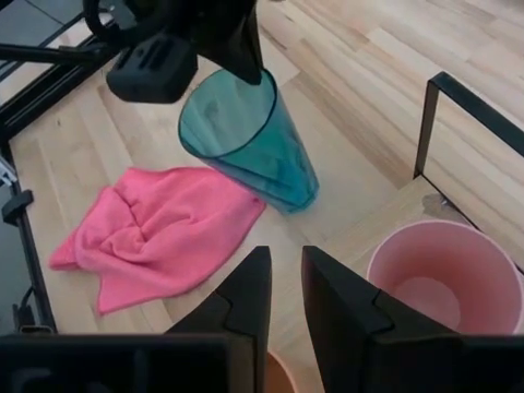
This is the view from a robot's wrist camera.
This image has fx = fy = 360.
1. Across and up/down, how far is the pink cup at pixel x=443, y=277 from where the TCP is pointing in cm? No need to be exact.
Move the gripper 14 cm right and 10 cm down.
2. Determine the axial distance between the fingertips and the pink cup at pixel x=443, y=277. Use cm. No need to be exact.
Roughly 15 cm ahead of the tips.
